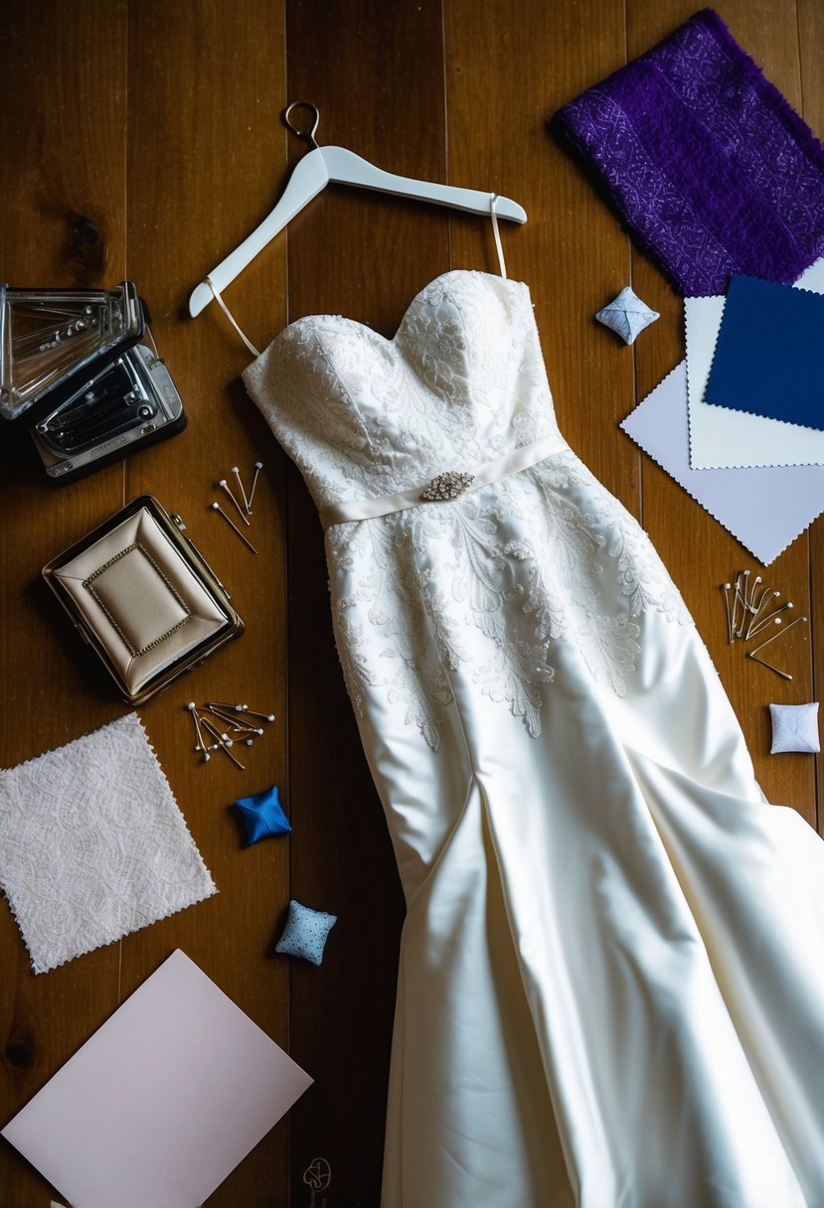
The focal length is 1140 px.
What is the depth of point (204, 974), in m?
1.397
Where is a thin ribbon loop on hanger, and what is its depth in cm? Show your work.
Location: (497, 234)
Edges: (492, 194), (504, 279)
Apparent size = √((504 − 492)² + (279 − 194)²) = 86 px
Actual size ≈ 11.0 cm
Distance = focal length × actual size / apparent size = 1140 × 11.0 / 86 = 145.8 cm
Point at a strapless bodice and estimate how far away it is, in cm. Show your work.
Location: (407, 387)
Edges: (270, 424), (539, 354)
Apparent size = √((539 − 270)² + (424 − 354)²) = 278 px
Actual size ≈ 32.9 cm
Distance = focal length × actual size / apparent size = 1140 × 32.9 / 278 = 134.9 cm
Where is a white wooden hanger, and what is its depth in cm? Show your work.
Location: (343, 175)
Edges: (196, 286), (508, 197)
Apparent size = √((508 − 196)² + (286 − 197)²) = 324 px
Actual size ≈ 41.1 cm
Distance = focal length × actual size / apparent size = 1140 × 41.1 / 324 = 144.6 cm
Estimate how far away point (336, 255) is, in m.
1.458
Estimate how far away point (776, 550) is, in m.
1.447
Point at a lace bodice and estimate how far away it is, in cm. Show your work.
Location: (476, 538)
Edges: (353, 322), (538, 731)
Apparent size = √((538 − 353)² + (731 − 322)²) = 449 px
Actual size ≈ 52.8 cm
Distance = focal length × actual size / apparent size = 1140 × 52.8 / 449 = 134.1 cm
